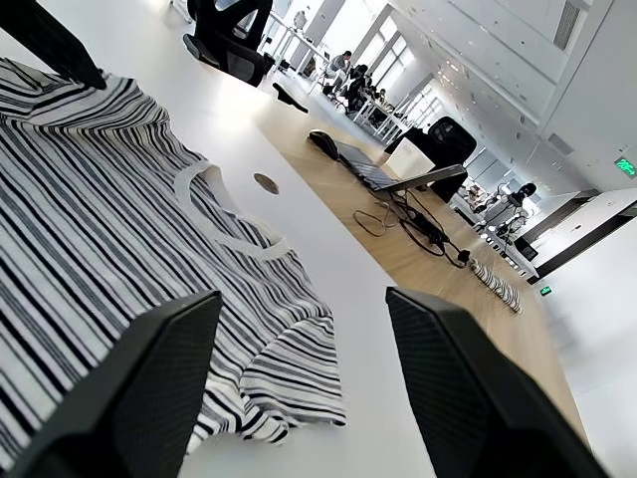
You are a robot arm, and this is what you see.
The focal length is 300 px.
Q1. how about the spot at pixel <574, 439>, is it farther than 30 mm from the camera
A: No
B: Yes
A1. B

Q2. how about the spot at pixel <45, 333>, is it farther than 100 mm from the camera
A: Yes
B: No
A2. A

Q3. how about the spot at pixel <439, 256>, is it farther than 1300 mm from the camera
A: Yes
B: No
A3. B

